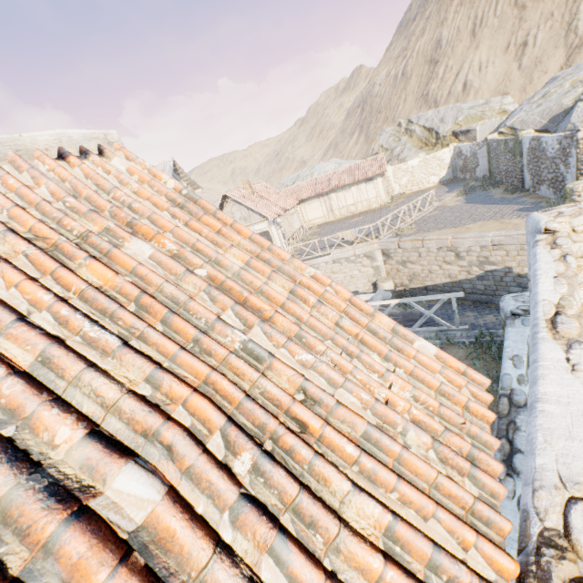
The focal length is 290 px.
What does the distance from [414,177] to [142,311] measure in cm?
3290

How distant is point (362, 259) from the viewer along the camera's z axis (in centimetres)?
1831

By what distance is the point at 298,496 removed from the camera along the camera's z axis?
1283 mm

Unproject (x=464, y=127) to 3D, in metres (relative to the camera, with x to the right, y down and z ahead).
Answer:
(17.07, -16.26, 28.83)

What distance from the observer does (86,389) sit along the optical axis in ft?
4.30

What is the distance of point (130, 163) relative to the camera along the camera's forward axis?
9.65 feet

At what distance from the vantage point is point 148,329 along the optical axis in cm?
160

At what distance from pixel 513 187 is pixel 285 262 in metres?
21.7

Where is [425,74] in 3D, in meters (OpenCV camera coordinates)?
(25.42, -41.11, 55.16)

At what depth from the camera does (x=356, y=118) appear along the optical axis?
76.6m

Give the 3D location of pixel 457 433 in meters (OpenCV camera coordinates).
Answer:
(1.14, 0.97, 2.01)

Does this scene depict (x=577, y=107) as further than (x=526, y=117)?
No

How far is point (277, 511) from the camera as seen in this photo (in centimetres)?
126

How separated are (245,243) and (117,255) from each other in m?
1.01

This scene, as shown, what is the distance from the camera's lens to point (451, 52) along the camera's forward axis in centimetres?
5106

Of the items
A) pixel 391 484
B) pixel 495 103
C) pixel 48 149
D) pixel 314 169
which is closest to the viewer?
pixel 391 484

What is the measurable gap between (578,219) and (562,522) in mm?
4467

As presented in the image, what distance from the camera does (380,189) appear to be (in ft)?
91.7

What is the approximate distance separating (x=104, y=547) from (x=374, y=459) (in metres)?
1.21

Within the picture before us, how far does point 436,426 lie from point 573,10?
61.8 m

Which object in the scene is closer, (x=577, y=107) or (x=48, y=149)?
(x=48, y=149)

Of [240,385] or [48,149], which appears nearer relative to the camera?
[240,385]

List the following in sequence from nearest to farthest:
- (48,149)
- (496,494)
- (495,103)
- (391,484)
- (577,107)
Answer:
(391,484) → (496,494) → (48,149) → (577,107) → (495,103)
